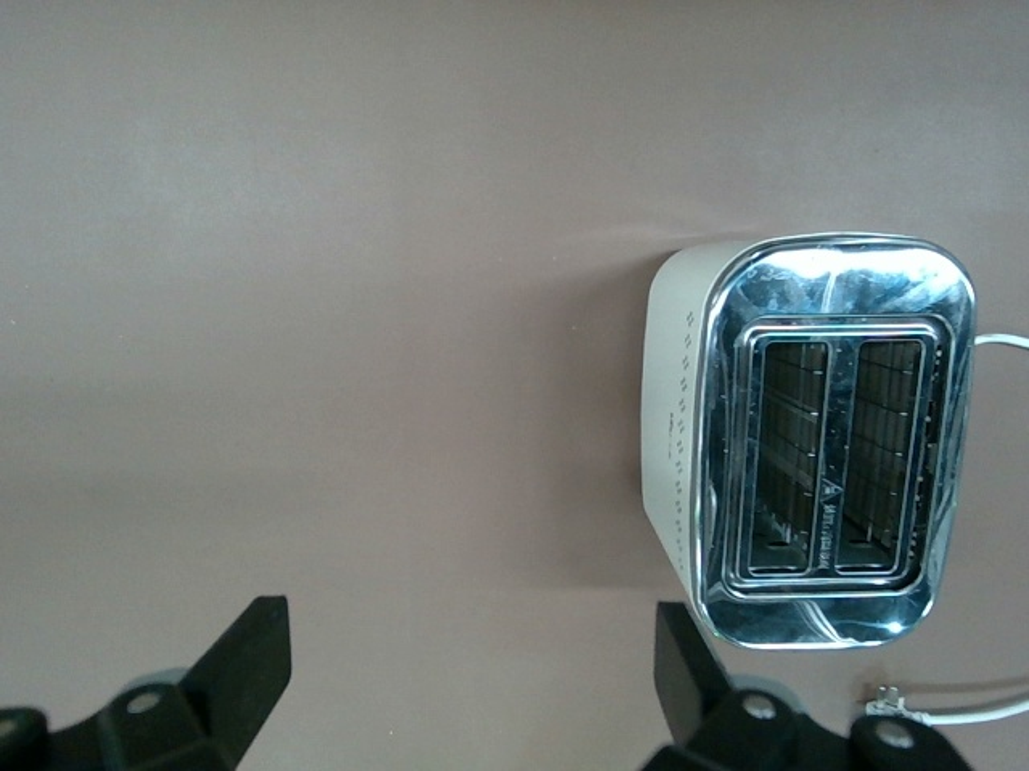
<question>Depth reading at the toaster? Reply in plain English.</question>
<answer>Looks like 35.5 cm.</answer>
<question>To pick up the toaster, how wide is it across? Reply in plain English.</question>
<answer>It's about 20.3 cm across.</answer>
